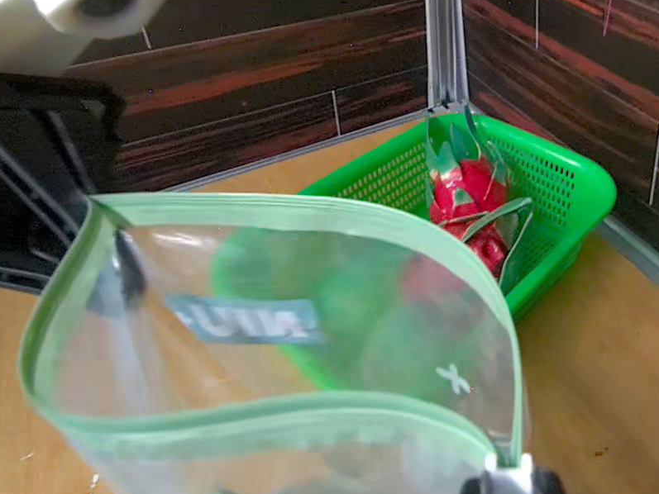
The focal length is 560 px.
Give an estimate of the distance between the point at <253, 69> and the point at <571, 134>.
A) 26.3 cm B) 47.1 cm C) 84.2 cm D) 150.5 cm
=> B)
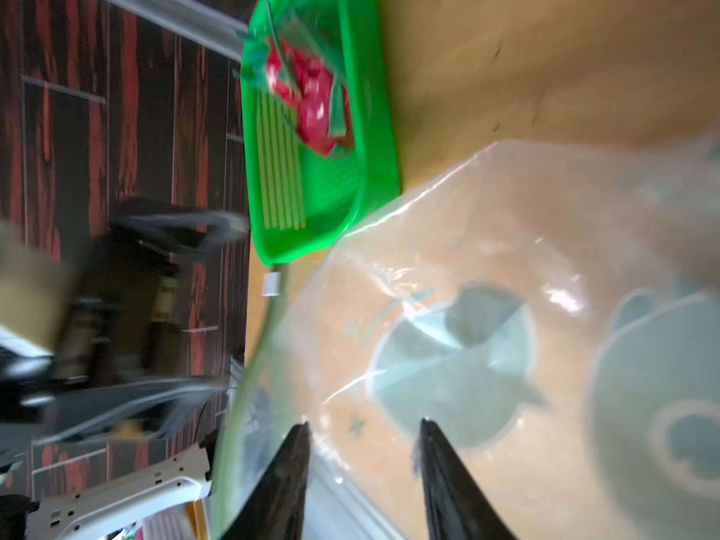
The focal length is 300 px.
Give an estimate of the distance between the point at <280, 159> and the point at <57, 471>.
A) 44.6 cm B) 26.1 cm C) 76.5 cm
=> C)
